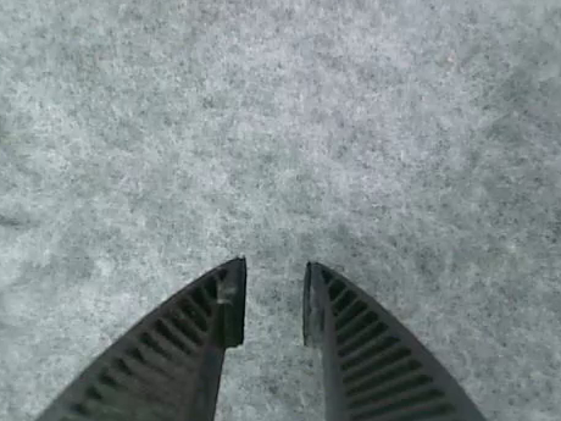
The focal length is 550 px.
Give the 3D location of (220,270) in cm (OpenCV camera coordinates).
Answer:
(-1.3, 1.3, 12.5)

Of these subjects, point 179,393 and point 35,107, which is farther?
point 35,107

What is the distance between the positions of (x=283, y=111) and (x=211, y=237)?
0.134ft

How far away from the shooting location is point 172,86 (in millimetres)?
158

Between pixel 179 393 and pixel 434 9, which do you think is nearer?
pixel 179 393

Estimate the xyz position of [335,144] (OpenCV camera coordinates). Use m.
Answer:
(0.016, -0.019, 0.154)

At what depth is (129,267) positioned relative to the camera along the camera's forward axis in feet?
0.49

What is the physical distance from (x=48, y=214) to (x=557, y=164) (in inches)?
5.57

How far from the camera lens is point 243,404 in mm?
145

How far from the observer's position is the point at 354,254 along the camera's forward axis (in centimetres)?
14.9

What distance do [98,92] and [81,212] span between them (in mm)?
35

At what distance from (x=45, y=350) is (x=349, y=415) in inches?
3.61

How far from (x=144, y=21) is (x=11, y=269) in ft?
0.26

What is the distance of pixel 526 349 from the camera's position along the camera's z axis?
14.5cm

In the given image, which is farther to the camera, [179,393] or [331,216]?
[331,216]

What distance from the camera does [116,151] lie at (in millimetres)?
155

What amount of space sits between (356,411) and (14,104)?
12.7 centimetres

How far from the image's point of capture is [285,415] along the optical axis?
0.472 feet

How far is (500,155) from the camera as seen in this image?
0.501ft

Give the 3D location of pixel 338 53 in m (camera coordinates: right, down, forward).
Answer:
(0.017, -0.046, 0.158)

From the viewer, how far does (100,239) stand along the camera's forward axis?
5.94 inches
